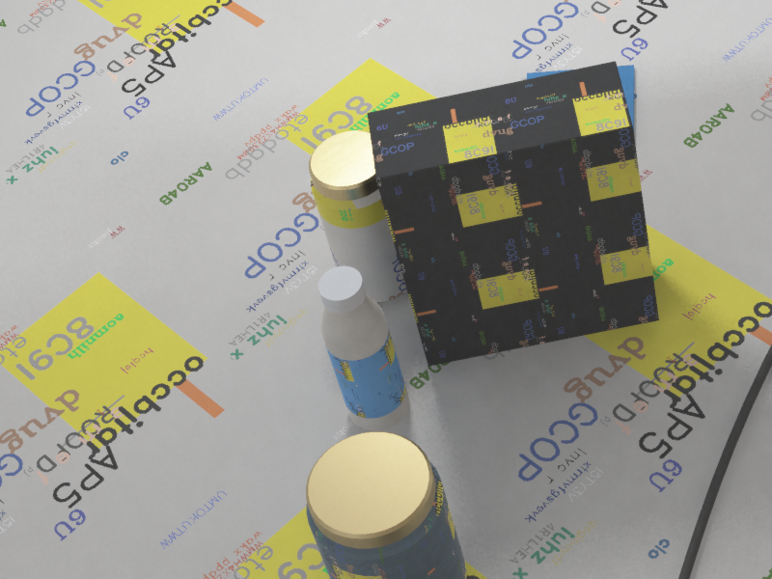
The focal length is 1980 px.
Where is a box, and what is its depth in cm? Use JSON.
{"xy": [516, 212], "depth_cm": 131.7}
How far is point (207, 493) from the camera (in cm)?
139.2
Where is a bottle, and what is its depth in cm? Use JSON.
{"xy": [361, 351], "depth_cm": 133.3}
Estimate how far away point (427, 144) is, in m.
1.293
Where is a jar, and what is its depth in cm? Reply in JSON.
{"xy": [355, 212], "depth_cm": 139.6}
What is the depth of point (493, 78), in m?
1.609
